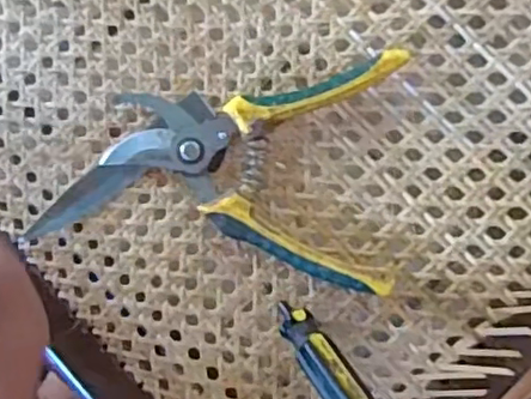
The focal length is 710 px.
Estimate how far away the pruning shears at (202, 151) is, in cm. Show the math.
Edge pixels: (22, 245), (387, 276)
True size parallel to the image plane ≈ 21.9 cm
Size in pixels = √((387 − 22)² + (276 − 245)²) = 366 px
Distance from the camera = focal length × true size ÷ size in pixels = 710 × 21.9 ÷ 366 = 42.5 cm
